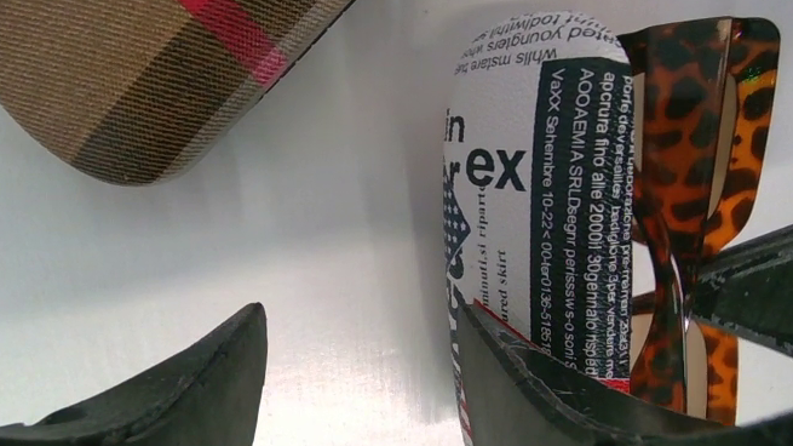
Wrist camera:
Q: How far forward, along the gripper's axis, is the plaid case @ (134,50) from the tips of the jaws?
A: 3.2 centimeters
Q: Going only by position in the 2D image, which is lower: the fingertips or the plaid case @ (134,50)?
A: The fingertips
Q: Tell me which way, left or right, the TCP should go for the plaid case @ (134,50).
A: Left
